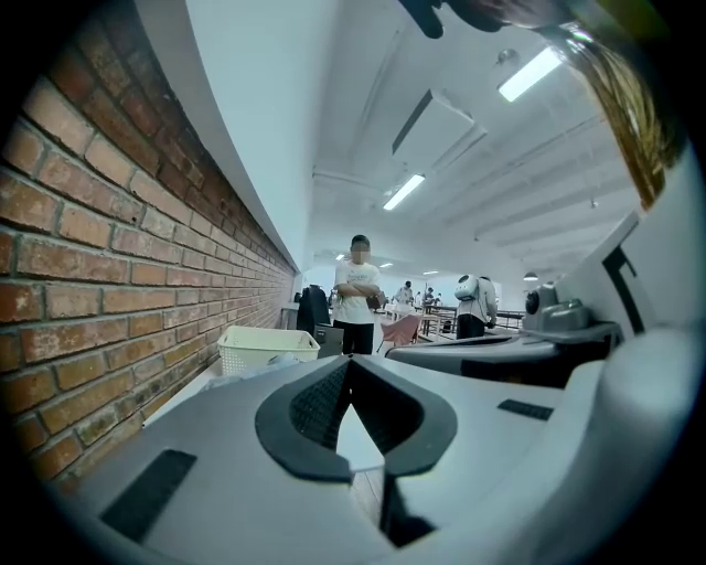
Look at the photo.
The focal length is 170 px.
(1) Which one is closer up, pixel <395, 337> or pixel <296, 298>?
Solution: Pixel <395, 337>
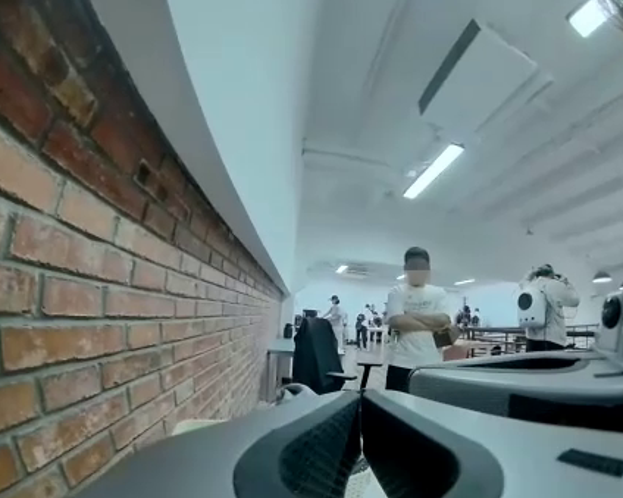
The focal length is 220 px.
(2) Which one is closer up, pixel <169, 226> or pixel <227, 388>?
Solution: Pixel <169, 226>
